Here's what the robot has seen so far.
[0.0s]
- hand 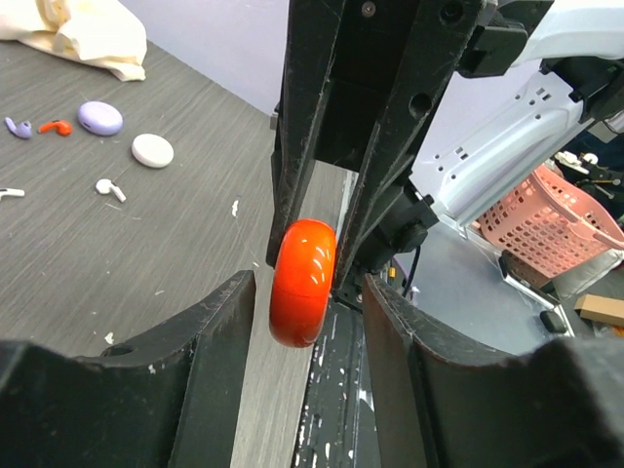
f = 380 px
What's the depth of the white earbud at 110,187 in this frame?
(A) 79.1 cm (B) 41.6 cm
(B)
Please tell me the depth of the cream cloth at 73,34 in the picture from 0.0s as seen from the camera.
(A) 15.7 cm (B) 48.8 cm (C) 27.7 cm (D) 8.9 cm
(B)
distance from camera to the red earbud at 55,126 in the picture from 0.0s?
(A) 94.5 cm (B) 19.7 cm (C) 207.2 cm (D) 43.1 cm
(D)
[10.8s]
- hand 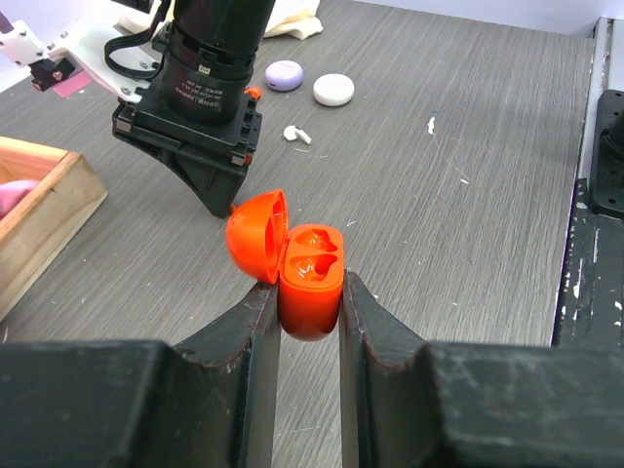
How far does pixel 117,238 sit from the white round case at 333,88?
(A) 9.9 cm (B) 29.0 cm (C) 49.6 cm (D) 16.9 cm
(B)
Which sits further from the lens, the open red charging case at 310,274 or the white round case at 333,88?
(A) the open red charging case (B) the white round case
(B)
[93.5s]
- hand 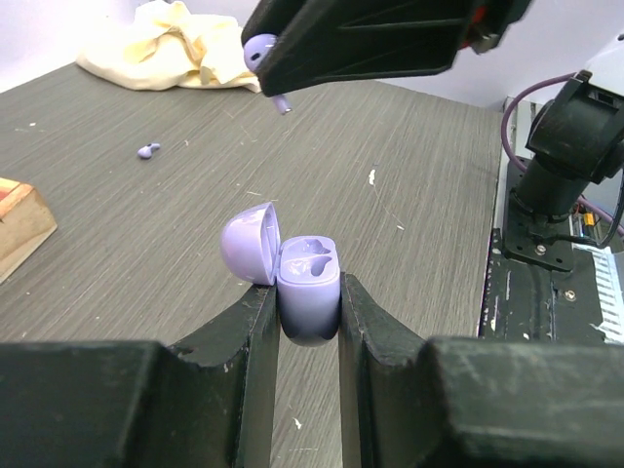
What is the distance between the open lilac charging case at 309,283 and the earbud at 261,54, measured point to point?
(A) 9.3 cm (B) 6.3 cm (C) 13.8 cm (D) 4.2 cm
(A)
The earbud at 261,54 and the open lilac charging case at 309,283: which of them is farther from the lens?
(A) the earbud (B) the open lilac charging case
(A)
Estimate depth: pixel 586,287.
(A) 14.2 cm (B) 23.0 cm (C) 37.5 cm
(C)
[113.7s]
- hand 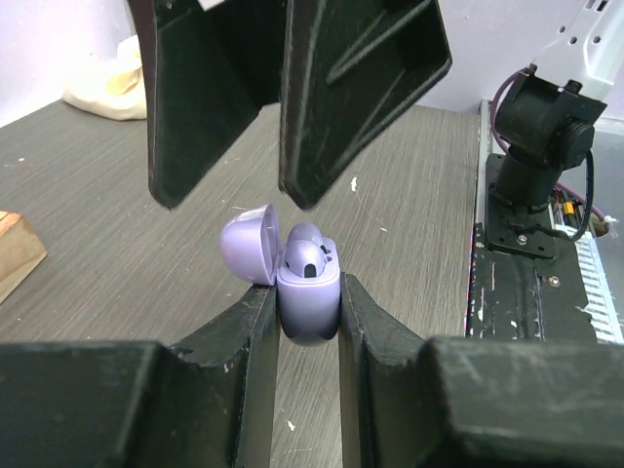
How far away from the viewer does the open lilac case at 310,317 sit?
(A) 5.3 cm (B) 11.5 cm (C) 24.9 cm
(B)
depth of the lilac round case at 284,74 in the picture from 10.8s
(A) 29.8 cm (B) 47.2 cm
(B)
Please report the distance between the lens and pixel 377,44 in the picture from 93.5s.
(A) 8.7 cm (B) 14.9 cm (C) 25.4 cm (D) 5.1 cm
(B)
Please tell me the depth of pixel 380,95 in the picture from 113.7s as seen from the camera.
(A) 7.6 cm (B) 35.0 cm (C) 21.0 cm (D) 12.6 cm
(D)
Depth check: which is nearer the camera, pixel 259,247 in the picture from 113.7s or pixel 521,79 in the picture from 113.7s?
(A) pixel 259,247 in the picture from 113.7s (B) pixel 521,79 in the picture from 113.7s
(A)
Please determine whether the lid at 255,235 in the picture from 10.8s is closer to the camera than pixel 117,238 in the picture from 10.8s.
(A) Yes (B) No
(A)
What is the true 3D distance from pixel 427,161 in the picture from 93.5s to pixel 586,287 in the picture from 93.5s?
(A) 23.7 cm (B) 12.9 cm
(A)
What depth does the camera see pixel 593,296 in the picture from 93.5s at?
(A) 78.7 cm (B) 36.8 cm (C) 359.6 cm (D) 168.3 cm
(B)
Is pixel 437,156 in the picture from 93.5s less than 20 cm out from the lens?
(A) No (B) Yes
(A)
